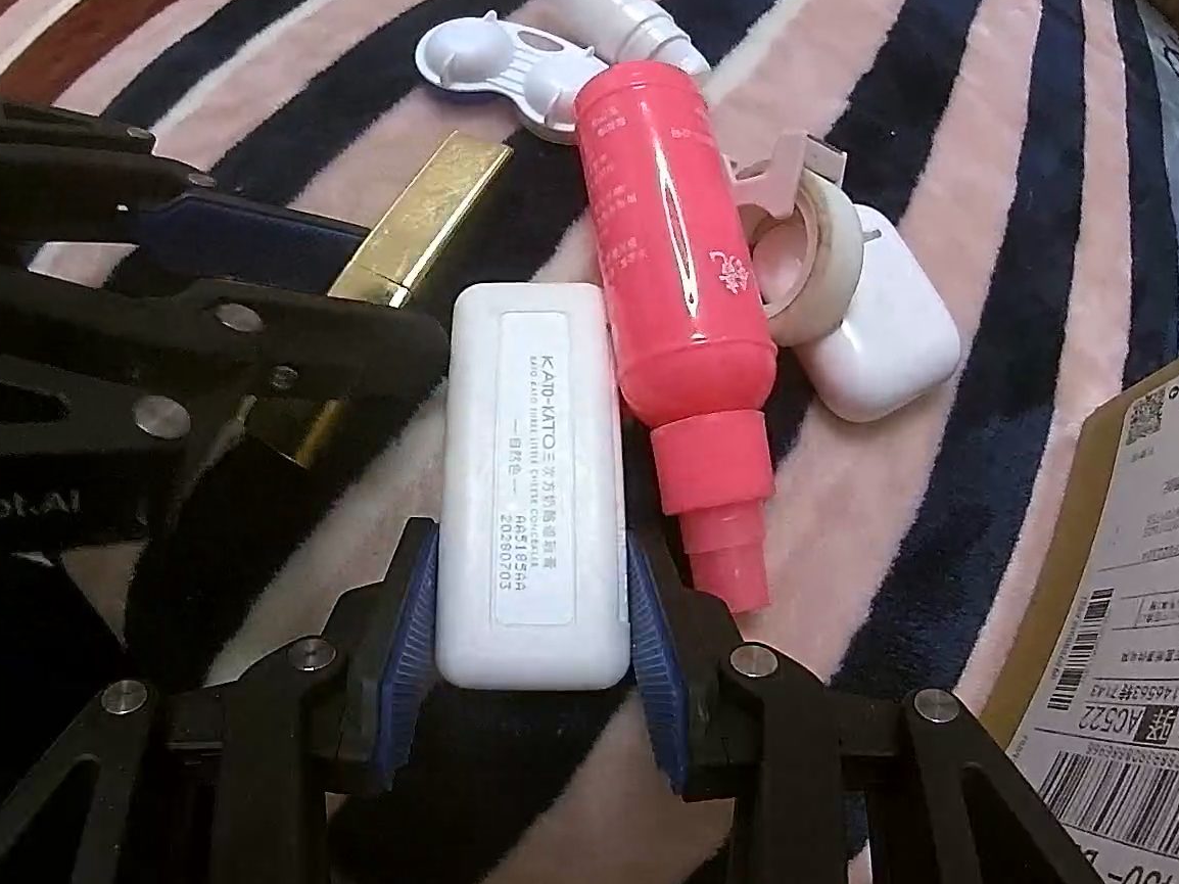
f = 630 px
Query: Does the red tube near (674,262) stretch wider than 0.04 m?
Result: No.
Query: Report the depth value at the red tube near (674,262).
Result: 11.5 cm.
